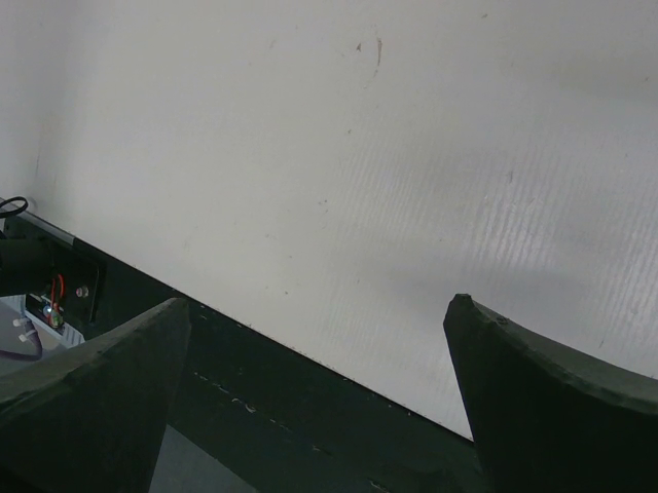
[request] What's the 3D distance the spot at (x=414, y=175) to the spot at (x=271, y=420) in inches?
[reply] 9.0
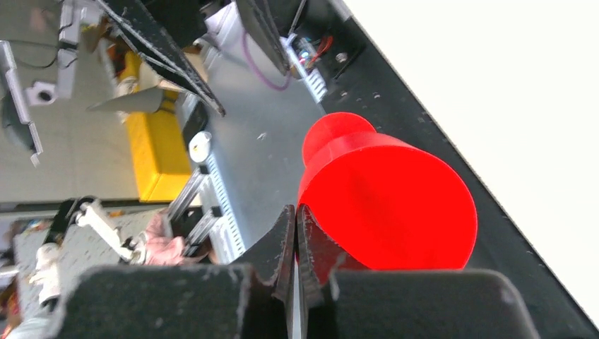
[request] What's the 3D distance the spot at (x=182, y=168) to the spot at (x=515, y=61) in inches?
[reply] 97.2
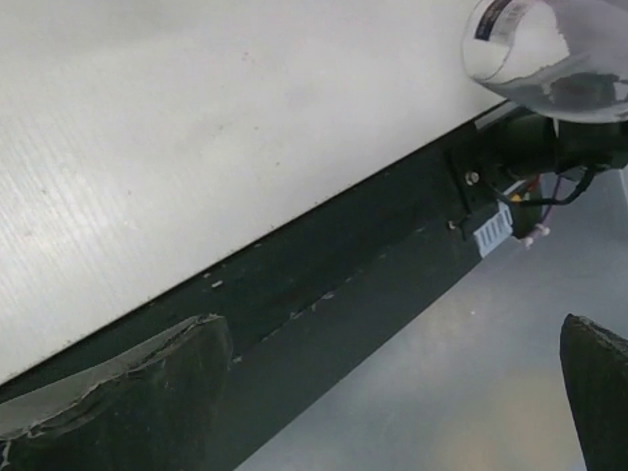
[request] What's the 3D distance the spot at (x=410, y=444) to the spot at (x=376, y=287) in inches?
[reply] 5.7
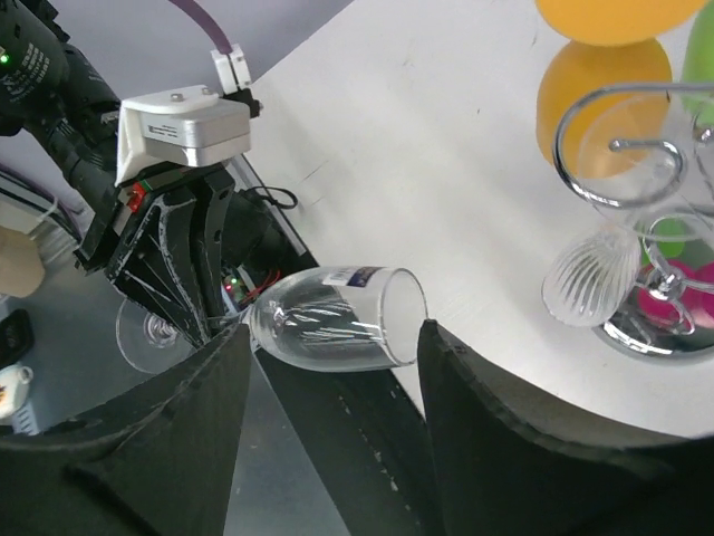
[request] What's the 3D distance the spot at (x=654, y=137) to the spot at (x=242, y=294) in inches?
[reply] 20.5
